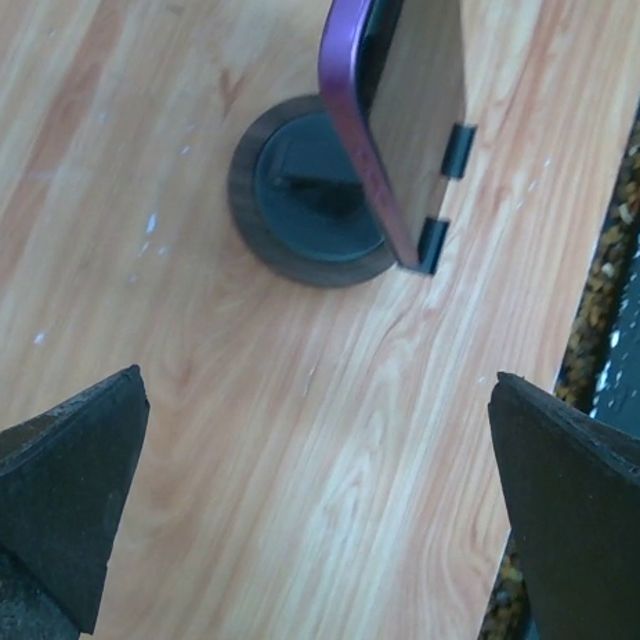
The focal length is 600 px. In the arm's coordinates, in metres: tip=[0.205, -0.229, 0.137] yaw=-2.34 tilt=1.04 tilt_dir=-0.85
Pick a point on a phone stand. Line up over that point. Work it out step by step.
Phone stand: pixel (306, 224)
Going straight down, the gripper lands at: (278, 390)
Gap right in the picture ~ 0.010 m
Gap up in the picture ~ 0.075 m
Picture right, in the arm's axes = (cos(yaw), sin(yaw)) = (cos(-2.34), sin(-2.34)) = (-0.696, -0.718)
Picture up, in the arm's axes = (-sin(yaw), cos(yaw)) = (0.718, -0.696)
Move = gap right * picture right + gap up * picture up = 0.010 * (-0.696, -0.718) + 0.075 * (0.718, -0.696) = (0.047, -0.059) m
Goal = tip + move = (0.205, -0.229) + (0.047, -0.059) = (0.252, -0.288) m
Distance to move = sqrt(0.047**2 + (-0.059)**2) = 0.075 m
Already lined up (within 0.02 m)? 0.075 >= 0.02, so no
